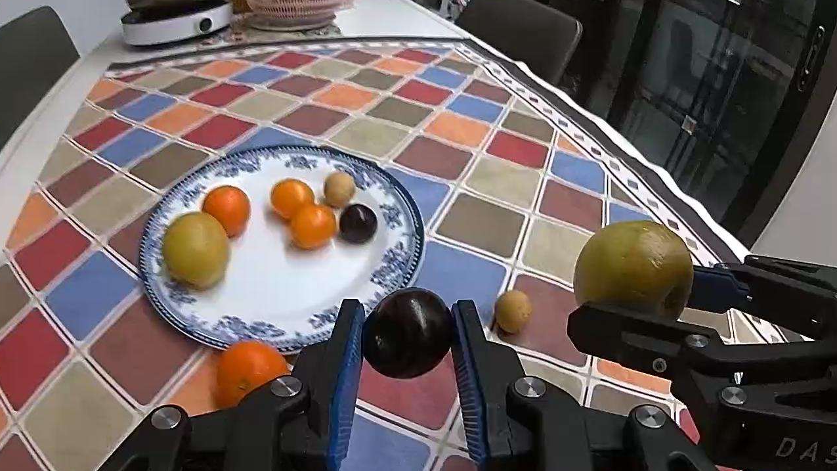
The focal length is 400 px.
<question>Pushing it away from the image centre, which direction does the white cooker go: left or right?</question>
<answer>left</answer>
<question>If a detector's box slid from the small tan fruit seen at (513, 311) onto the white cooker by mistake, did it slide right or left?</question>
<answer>left</answer>
